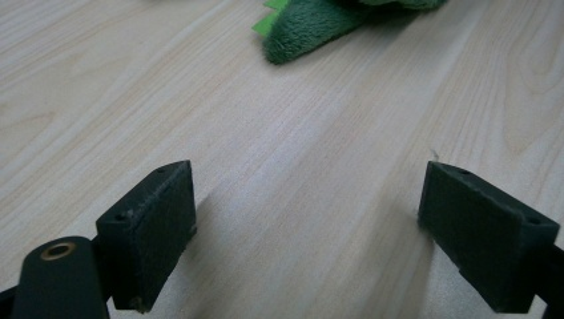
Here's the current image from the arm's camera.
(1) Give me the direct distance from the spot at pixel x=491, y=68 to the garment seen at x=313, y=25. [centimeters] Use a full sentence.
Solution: The direct distance between the spot at pixel x=491, y=68 and the garment seen at x=313, y=25 works out to 8.9 centimeters.
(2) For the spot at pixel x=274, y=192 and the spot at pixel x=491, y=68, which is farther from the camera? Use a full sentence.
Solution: Checking the spot at pixel x=274, y=192 against the spot at pixel x=491, y=68, the farther from the camera turns out to be the spot at pixel x=491, y=68.
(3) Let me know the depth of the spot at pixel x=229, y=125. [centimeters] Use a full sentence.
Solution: In this image, the depth of the spot at pixel x=229, y=125 is roughly 12.2 centimeters.
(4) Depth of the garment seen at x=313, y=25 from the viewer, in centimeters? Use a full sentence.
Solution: The garment seen at x=313, y=25 sits 13.4 centimeters from the camera.
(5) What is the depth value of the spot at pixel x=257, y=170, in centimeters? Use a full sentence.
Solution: In this image, the depth of the spot at pixel x=257, y=170 is roughly 11.2 centimeters.
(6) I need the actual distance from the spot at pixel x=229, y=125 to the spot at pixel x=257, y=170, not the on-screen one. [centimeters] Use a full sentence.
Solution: The real-world distance between the spot at pixel x=229, y=125 and the spot at pixel x=257, y=170 is approximately 2.5 centimeters.
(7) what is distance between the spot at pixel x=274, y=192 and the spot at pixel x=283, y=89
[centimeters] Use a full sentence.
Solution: Going straight from the spot at pixel x=274, y=192 to the spot at pixel x=283, y=89 covers 5.0 centimeters.
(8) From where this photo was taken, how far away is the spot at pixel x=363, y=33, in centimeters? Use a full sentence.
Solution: From the viewpoint of this photo, the spot at pixel x=363, y=33 is 15.0 centimeters away.
